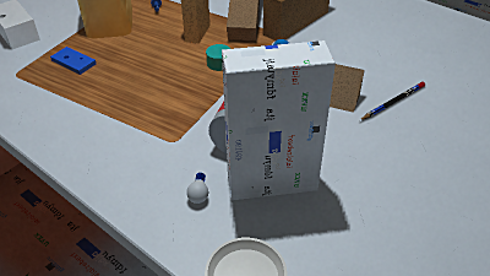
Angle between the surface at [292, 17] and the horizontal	90°
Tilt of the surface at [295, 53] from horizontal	0°
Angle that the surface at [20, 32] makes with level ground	90°
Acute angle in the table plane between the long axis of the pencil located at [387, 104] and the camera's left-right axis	37°
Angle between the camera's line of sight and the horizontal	44°
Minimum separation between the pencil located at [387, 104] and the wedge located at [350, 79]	1.7 cm
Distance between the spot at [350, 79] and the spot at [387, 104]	6.3 cm
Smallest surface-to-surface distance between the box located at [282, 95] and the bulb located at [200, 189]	2.6 cm
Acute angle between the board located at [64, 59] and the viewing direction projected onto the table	55°
